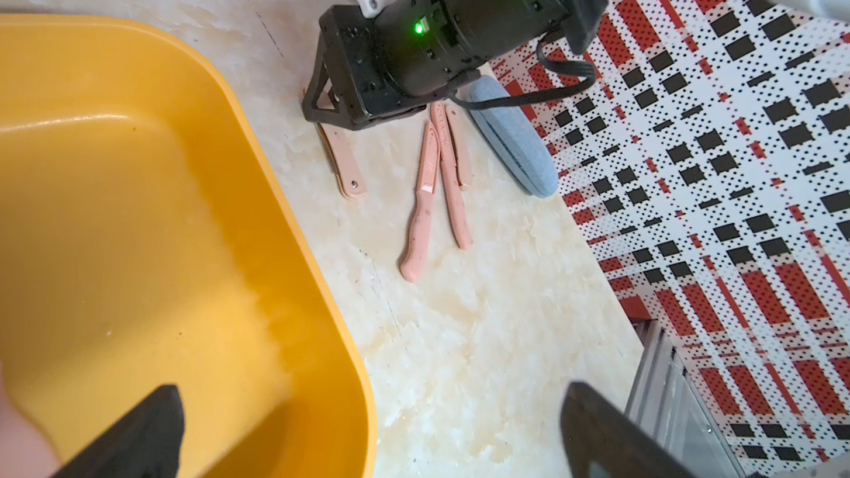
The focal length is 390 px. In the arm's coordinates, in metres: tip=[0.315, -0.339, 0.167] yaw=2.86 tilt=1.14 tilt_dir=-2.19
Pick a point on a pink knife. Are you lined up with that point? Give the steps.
Pink knife: pixel (413, 264)
Going straight down, the gripper lands at: (193, 425)
Gap right in the picture ≈ 0.147 m
Gap up in the picture ≈ 0.109 m
Picture right, in the arm's axes = (cos(yaw), sin(yaw)) = (cos(2.86), sin(2.86)) = (-0.961, 0.278)
Picture up, in the arm's axes = (-sin(yaw), cos(yaw)) = (-0.278, -0.961)
Move = gap right × picture right + gap up × picture up = 0.147 × (-0.961, 0.278) + 0.109 × (-0.278, -0.961) = (-0.172, -0.064) m
Goal = tip + move = (0.315, -0.339) + (-0.172, -0.064) = (0.143, -0.403) m
Distance to move = √((-0.172)² + (-0.064)²) = 0.184 m
Lined up (within 0.02 m)? 0.184 ≥ 0.02, so no
